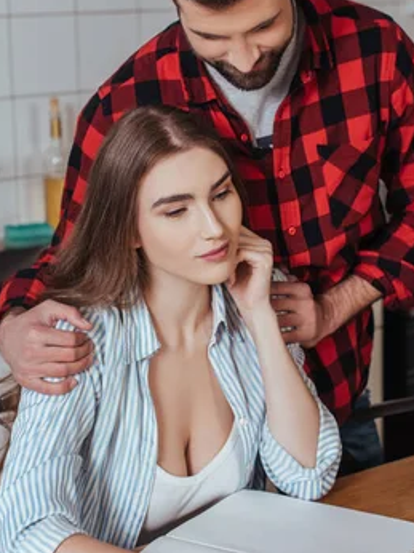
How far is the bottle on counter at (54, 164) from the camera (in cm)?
316.0
